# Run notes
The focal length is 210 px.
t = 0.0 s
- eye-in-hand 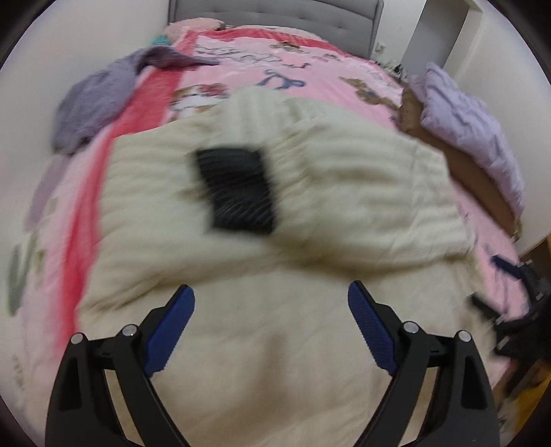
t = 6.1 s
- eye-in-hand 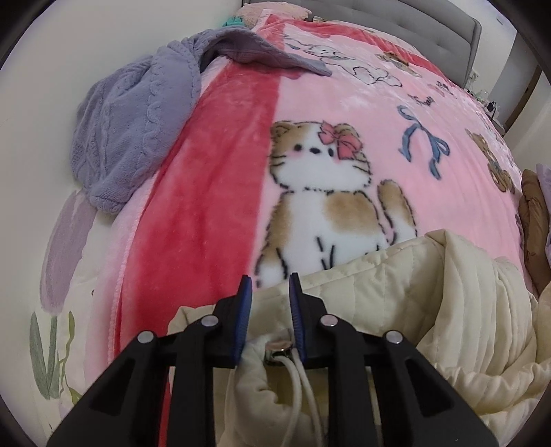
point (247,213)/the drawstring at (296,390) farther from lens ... Point (247,213)
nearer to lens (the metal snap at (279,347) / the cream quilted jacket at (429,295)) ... The metal snap
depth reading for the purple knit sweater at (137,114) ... 17.1 cm
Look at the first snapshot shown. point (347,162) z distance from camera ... 17.3 cm
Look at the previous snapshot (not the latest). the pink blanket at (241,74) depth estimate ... 45.8 cm
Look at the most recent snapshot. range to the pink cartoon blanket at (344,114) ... 27.3 cm
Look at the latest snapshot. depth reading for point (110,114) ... 15.6 cm
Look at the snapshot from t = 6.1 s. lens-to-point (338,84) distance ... 32.4 cm
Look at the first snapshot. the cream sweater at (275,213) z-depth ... 16.4 cm
